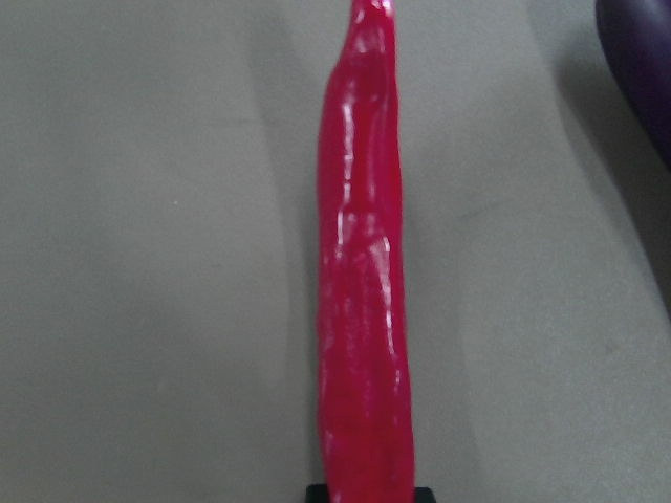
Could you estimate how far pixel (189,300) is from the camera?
6.5 inches
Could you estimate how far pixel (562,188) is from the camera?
6.6 inches
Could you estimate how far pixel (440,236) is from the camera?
6.5 inches
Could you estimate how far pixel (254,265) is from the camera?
6.5 inches
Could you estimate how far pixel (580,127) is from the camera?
6.5 inches
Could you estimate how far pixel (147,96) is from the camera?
6.4 inches
